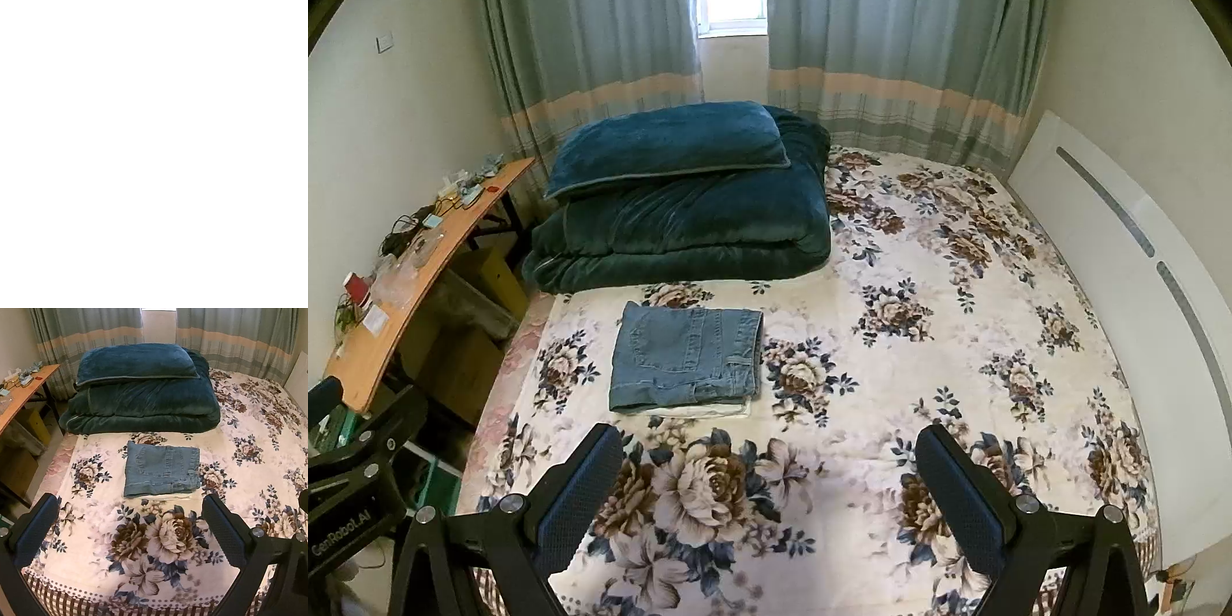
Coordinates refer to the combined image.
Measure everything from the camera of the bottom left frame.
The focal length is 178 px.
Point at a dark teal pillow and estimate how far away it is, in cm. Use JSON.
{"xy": [137, 363], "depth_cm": 101.7}
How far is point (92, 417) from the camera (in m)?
1.061
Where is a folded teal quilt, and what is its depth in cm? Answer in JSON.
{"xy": [142, 408], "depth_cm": 98.2}
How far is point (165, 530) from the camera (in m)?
0.608
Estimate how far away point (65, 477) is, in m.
0.841
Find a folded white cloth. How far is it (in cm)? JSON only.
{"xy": [168, 496], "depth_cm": 69.2}
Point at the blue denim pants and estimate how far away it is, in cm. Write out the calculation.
Location: (161, 470)
Edges: (125, 469), (198, 473)
Size in the image = √((198 - 125)² + (473 - 469)²) = 73 px
Actual size ≈ 32.8 cm
Depth = focal length × actual size / size in the image = 178 × 32.8 / 73 = 80.0 cm
